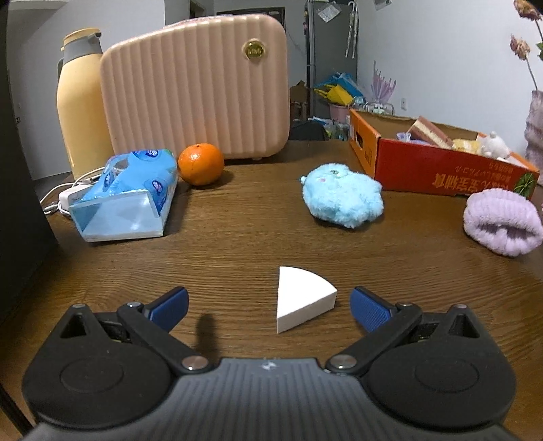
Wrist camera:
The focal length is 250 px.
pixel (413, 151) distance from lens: 10.5 in.
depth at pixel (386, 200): 11.3 in.
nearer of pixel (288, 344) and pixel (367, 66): Pixel (288, 344).
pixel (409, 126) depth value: 17.4 in.
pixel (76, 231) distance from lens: 10.1 in.
